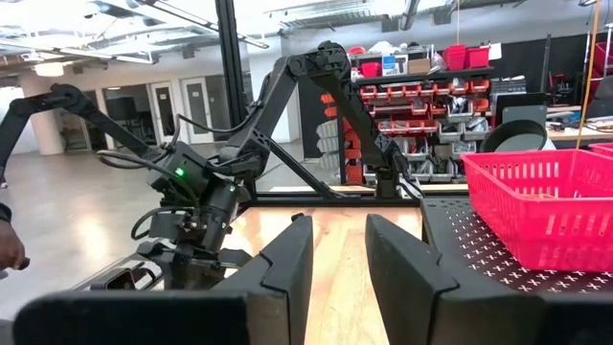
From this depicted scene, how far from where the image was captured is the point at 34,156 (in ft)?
17.263

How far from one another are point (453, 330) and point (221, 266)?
15.10 inches

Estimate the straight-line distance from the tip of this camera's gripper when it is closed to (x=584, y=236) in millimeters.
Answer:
184

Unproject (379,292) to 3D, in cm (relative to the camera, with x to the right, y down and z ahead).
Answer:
(2.1, 3.4, 8.9)

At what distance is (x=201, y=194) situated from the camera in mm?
433

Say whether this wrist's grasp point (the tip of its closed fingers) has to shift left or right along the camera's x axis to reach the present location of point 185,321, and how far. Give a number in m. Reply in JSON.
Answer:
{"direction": "left", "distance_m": 0.025}

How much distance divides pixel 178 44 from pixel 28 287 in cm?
407.8

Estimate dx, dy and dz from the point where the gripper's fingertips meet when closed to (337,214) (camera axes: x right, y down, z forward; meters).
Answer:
(0.058, 0.074, 0.611)

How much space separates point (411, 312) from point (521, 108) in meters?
2.290

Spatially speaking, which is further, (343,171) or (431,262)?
(343,171)

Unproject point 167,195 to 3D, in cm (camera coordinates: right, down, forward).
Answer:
(-19.2, 3.0, 42.2)

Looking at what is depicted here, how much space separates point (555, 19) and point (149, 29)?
5.705 metres

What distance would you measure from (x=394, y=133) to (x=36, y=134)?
5.769 metres

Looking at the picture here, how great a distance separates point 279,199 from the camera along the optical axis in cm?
80.8

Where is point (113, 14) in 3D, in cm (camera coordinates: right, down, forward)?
(-279.4, -228.8, 441.5)

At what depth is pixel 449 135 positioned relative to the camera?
2.107m

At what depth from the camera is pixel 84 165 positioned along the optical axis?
5.615m

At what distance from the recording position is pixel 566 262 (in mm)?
202

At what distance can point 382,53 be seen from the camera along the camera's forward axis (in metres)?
2.262

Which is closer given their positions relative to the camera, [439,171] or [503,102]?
[503,102]

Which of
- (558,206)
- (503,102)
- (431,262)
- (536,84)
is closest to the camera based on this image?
(431,262)

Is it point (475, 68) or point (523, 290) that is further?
point (475, 68)

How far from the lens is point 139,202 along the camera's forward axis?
3890 millimetres

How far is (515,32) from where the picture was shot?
4.135 m

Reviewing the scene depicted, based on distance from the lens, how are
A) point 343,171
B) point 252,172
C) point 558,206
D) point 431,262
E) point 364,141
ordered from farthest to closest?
point 343,171 → point 364,141 → point 252,172 → point 558,206 → point 431,262

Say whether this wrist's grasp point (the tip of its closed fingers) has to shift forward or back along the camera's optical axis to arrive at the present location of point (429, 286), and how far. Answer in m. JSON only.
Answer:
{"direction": "back", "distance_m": 0.048}

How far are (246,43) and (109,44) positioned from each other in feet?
7.256
